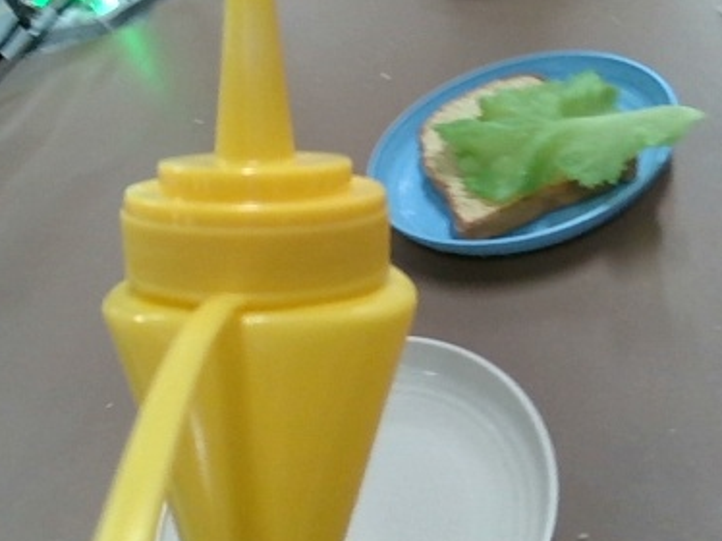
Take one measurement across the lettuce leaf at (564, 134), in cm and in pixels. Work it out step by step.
Physical size ≈ 14.0 cm
Endpoints: (453, 160), (685, 108)
Size in pixels = √((685 - 453)² + (160 - 108)²) = 238 px
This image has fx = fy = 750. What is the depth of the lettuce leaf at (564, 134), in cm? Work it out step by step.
Distance = focal length · physical size / size in pixels = 750 · 14.0 / 238 = 44.1 cm
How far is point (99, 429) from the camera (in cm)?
47.8
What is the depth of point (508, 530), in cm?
32.9
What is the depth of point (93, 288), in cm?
58.9
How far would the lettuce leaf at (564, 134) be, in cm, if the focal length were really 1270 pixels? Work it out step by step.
Distance = focal length · physical size / size in pixels = 1270 · 14.0 / 238 = 74.7 cm
